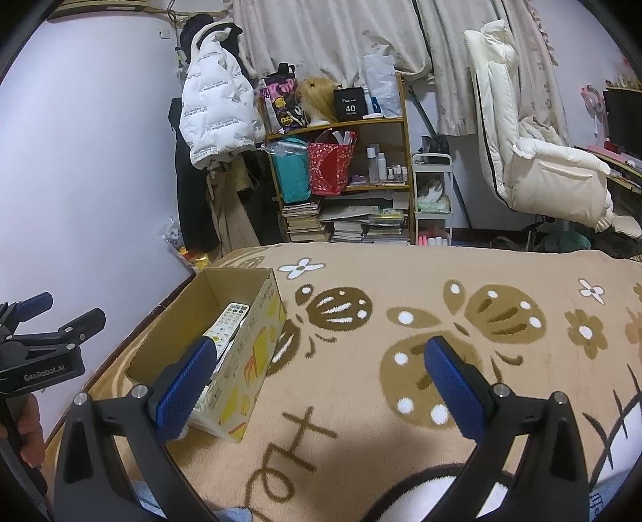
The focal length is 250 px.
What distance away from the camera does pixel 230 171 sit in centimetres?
114.2

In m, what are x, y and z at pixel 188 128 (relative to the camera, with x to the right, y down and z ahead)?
(-0.538, -0.562, 0.792)

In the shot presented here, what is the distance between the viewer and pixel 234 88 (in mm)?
829

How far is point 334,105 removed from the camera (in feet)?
3.285

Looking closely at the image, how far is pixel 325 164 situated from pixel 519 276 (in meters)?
0.899

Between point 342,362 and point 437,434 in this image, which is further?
point 342,362

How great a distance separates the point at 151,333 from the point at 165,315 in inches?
1.51

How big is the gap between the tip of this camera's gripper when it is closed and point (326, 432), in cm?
20.2

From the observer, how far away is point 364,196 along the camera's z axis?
1205 millimetres

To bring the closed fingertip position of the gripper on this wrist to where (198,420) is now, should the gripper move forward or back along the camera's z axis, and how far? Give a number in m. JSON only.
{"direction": "forward", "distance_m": 0.081}

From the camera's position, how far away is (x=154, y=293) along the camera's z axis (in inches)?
45.37

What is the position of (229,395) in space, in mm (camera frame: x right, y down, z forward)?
(-102, 145, 236)

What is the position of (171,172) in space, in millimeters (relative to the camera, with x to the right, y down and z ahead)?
(-855, -537, 1155)

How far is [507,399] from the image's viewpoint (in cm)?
5.6

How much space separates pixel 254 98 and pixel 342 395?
1.198 m

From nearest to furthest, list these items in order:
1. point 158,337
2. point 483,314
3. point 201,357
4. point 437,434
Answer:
1. point 201,357
2. point 437,434
3. point 158,337
4. point 483,314

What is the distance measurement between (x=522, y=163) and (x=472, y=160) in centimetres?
66.8

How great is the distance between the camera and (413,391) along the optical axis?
0.903 feet

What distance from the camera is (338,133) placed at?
3.224ft

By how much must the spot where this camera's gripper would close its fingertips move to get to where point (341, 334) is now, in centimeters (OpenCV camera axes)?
(3.2, 7.3, 25.7)

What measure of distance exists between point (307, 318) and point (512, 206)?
814mm

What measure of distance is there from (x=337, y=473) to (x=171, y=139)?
62.60 inches

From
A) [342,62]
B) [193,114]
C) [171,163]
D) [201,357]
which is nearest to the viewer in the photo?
[201,357]

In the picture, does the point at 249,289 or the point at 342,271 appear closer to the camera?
the point at 249,289

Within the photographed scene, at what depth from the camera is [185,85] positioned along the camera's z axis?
75.1 cm

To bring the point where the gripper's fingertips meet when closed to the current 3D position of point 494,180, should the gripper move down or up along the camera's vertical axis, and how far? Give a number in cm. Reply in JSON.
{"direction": "up", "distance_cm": 33.9}

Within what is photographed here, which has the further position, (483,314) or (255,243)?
(255,243)
